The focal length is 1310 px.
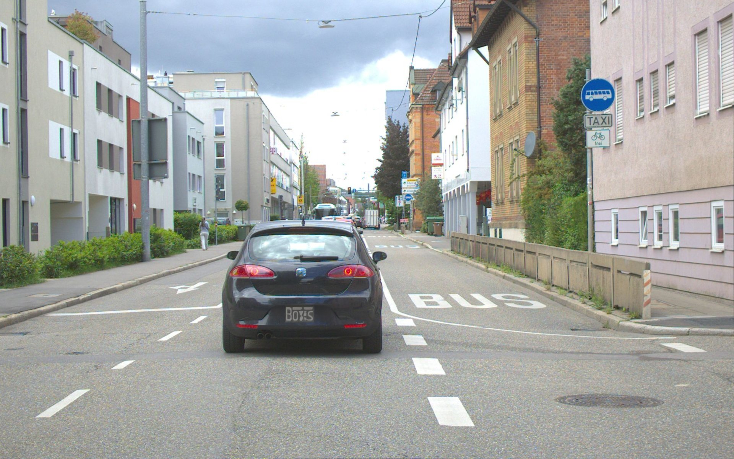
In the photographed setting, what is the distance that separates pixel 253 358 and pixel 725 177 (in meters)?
10.1

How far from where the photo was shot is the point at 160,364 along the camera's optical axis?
1345 centimetres

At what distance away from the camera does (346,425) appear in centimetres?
950

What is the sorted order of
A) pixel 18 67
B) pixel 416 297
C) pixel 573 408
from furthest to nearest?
pixel 18 67 → pixel 416 297 → pixel 573 408

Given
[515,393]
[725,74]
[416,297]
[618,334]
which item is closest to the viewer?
[515,393]

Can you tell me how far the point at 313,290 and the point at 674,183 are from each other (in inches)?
501

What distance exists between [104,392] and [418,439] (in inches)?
137

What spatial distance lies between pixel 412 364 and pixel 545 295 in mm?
13112

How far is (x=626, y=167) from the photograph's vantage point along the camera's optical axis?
93.9 feet

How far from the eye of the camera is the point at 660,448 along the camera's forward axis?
8.62 m

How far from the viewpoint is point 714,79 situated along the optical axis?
70.6 ft

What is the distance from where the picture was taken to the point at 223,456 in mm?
8181

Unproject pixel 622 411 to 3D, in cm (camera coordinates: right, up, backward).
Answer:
(202, -145, -1022)

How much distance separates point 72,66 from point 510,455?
1957 inches

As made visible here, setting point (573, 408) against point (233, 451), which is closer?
point (233, 451)

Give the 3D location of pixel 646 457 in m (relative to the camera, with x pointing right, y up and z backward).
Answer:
(1.79, -1.47, -8.33)

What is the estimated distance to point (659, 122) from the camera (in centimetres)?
2523

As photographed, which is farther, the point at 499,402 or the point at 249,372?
the point at 249,372

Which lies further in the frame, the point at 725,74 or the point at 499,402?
the point at 725,74

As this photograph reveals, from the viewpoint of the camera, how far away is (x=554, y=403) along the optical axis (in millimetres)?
10629

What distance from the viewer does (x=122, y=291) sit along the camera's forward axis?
29.1m

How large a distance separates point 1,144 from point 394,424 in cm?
3720

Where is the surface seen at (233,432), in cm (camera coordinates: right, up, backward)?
(-93, -146, -925)
